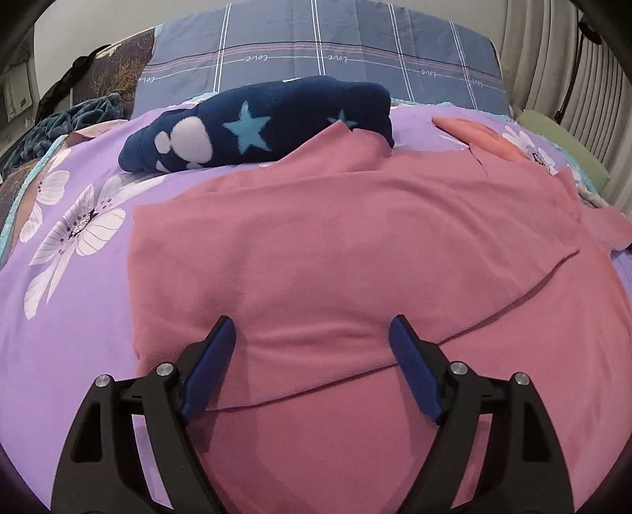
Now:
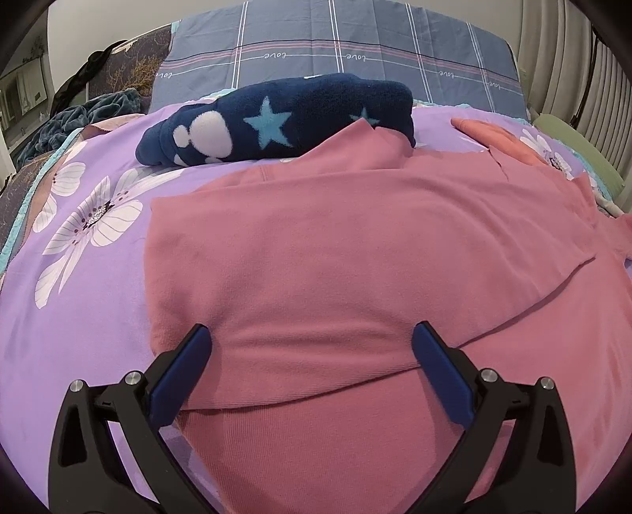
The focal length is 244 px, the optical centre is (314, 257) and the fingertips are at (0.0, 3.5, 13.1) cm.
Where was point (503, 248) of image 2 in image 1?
[482, 246]
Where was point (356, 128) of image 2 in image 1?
[334, 131]
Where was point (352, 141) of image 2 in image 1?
[329, 144]
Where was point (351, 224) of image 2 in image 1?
[327, 228]
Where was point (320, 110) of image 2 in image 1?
[298, 113]
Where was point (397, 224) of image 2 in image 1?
[373, 225]
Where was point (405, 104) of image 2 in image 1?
[382, 105]
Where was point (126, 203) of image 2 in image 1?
[110, 211]
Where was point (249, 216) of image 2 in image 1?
[227, 223]
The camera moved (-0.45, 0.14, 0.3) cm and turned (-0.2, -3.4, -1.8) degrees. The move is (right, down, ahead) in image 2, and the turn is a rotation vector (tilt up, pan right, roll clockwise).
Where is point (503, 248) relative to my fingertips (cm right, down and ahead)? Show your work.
Match in image 1: (482, 246)
Lens distortion: too large to triangulate
Depth ~ 12.6 cm
Right of the camera ~ 12.6 cm
Down from the camera ~ -0.6 cm
Offset = (right, down, depth) - fingertips = (12.6, -0.6, 12.6) - (0.0, 3.5, 13.1) = (12.6, -4.1, -0.5) cm
Between the fingers? no
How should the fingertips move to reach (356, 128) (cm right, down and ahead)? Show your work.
Match in image 1: (334, 131)
Lens distortion: too large to triangulate
Depth ~ 18.7 cm
Right of the camera ~ 3.7 cm
Down from the camera ~ -11.0 cm
Offset = (right, down, depth) - fingertips = (3.7, -11.0, 18.7) - (0.0, 3.5, 13.1) = (3.7, -14.5, 5.6) cm
Between the fingers? no
